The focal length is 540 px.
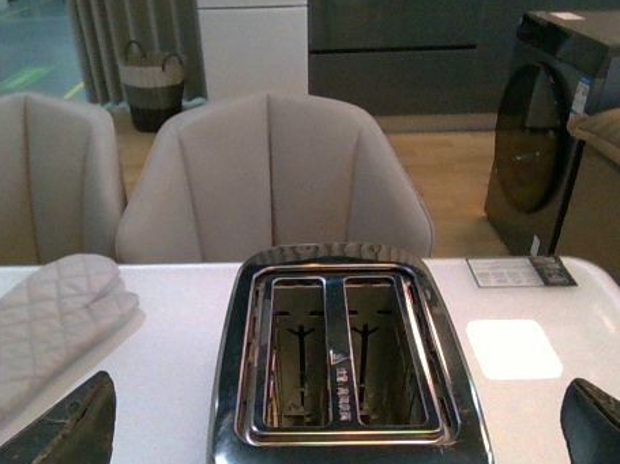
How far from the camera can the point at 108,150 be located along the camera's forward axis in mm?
901

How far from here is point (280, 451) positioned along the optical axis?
0.273 meters

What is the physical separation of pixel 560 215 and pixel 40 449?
2006mm

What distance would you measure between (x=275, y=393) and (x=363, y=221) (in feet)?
1.917

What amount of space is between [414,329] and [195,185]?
60.6cm

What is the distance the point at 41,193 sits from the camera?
96.3 centimetres

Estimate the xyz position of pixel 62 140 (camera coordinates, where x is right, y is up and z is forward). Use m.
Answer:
(-0.425, 0.156, 0.928)

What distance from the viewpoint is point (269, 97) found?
938 mm

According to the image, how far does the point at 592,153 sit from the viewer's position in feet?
5.532

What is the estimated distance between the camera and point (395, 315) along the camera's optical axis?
1.307 ft

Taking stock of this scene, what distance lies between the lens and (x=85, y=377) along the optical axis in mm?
578

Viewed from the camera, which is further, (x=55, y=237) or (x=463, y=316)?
(x=55, y=237)

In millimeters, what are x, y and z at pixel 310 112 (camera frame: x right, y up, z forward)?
(0, 199, 927)

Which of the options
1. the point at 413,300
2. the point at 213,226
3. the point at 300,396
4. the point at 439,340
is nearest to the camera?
the point at 439,340

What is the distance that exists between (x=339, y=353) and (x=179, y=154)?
0.615 metres

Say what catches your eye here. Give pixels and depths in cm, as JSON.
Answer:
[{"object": "small label card", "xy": [521, 271], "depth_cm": 76.2}]

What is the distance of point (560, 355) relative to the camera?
0.619m

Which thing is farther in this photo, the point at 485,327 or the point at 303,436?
the point at 485,327
